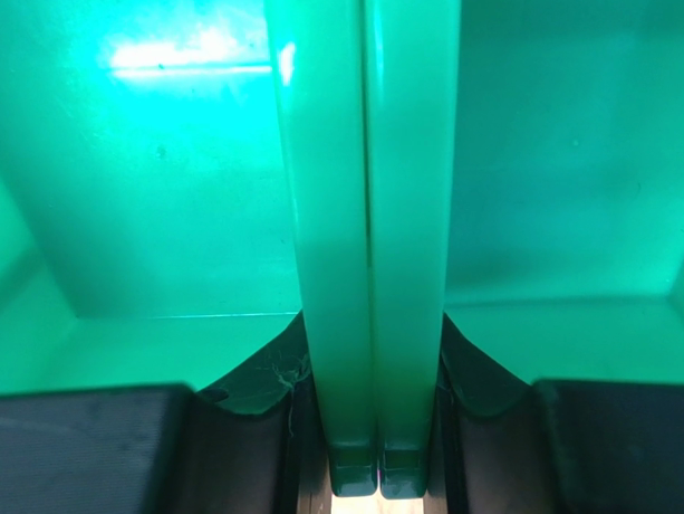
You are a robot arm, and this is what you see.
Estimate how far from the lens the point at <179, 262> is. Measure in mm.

168 millimetres

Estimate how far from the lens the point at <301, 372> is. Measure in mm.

88 millimetres

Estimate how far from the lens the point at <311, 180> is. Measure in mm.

65 millimetres

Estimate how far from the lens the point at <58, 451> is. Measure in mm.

33 millimetres

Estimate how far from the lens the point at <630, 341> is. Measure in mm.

152 millimetres

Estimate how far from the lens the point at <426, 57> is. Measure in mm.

56 millimetres

